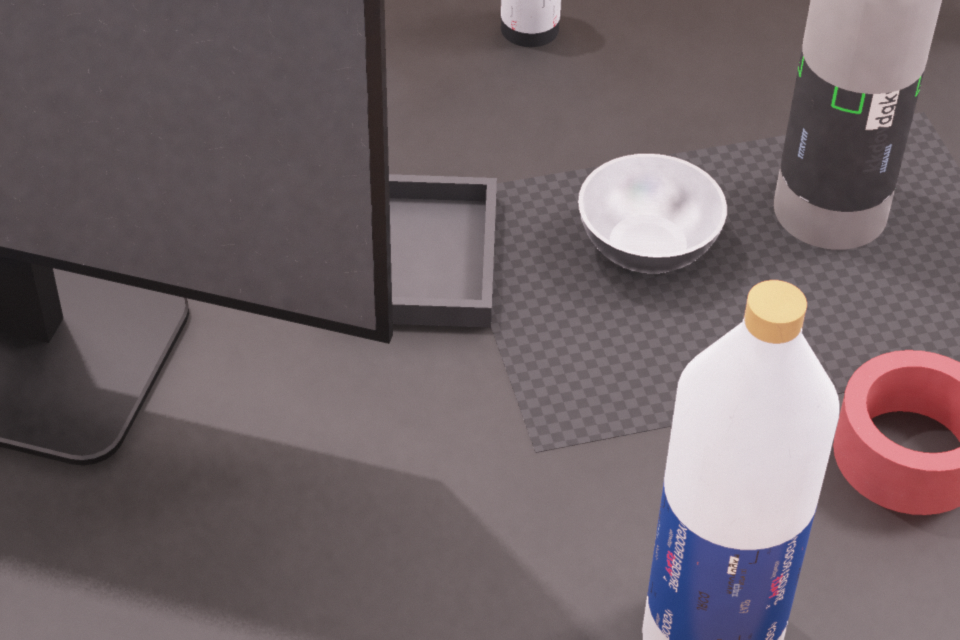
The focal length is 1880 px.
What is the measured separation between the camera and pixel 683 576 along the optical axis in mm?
1091

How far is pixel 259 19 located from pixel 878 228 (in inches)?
22.86

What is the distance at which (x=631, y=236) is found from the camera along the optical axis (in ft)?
4.685

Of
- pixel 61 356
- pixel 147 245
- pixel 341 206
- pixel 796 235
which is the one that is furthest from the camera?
pixel 796 235

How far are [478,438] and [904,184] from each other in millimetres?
424

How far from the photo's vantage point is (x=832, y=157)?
136.3 cm

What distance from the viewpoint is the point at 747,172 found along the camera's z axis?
148.4 centimetres

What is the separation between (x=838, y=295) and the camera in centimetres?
139.5

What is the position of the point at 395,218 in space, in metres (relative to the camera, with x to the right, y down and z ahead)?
(-0.065, -0.078, 1.438)

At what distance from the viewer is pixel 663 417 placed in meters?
1.313

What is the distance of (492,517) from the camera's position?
1.253 m

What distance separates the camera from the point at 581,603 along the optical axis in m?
1.208

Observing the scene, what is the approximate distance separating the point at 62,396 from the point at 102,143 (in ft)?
0.745

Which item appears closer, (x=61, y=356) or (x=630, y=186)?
(x=61, y=356)

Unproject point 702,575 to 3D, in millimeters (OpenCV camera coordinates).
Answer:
(128, 147, 1078)

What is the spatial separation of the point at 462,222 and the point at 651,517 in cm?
30.3

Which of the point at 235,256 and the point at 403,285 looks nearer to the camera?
the point at 235,256
